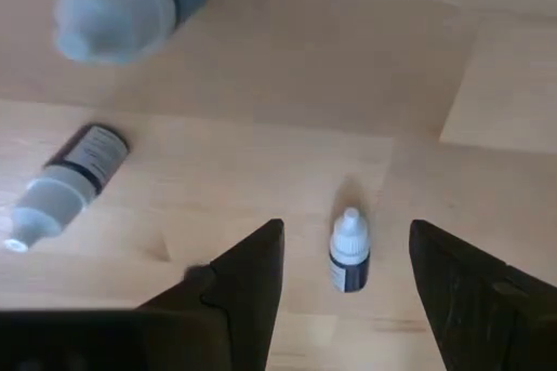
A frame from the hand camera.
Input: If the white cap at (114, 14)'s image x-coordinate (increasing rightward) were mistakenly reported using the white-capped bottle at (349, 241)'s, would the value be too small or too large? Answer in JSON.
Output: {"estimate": "too large"}
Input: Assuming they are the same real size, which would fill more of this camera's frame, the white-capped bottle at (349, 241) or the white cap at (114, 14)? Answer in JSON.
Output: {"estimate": "the white cap"}
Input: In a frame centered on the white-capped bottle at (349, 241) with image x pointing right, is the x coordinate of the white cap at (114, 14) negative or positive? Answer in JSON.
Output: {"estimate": "negative"}
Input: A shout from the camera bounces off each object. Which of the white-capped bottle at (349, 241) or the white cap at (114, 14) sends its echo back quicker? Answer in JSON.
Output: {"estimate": "the white cap"}
